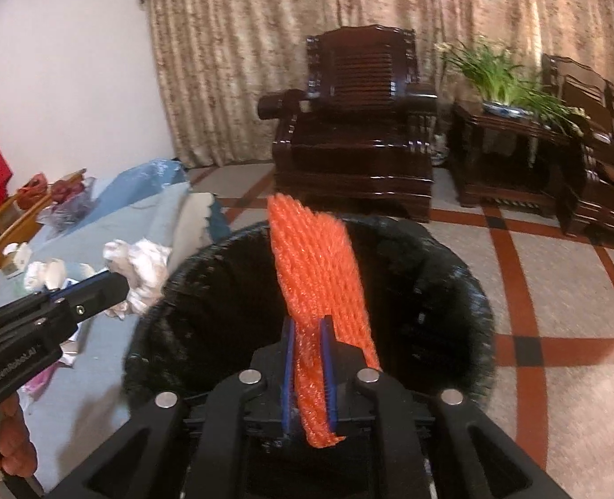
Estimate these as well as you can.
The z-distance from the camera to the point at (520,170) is 128.1 cm.
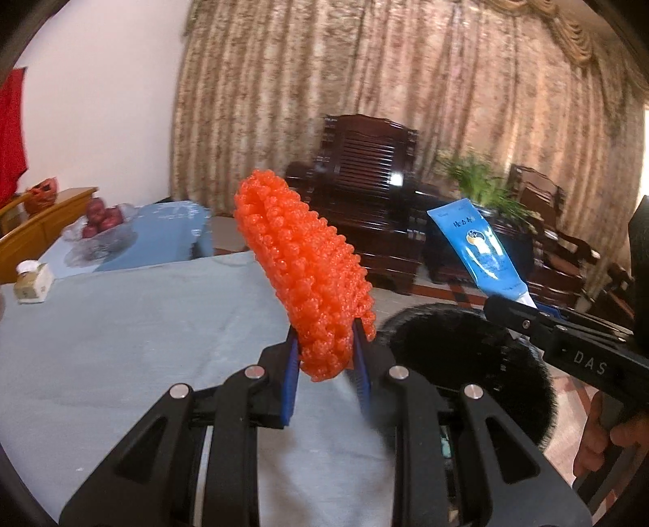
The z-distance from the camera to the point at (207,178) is 206.7 cm.
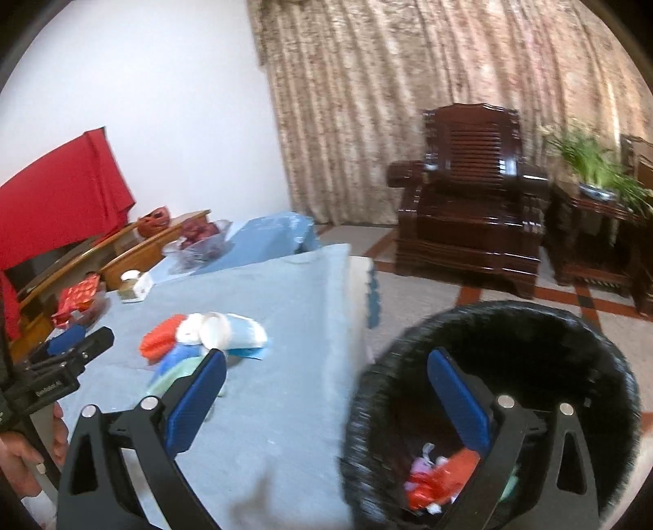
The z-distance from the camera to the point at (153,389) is 21.8 cm.
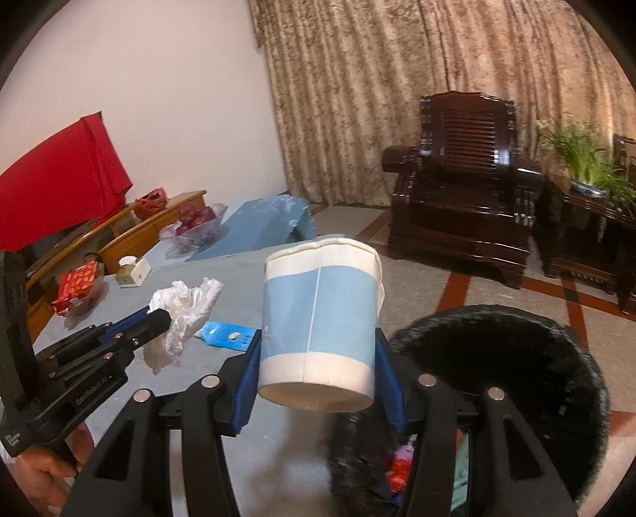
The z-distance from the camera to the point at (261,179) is 232.3 cm.
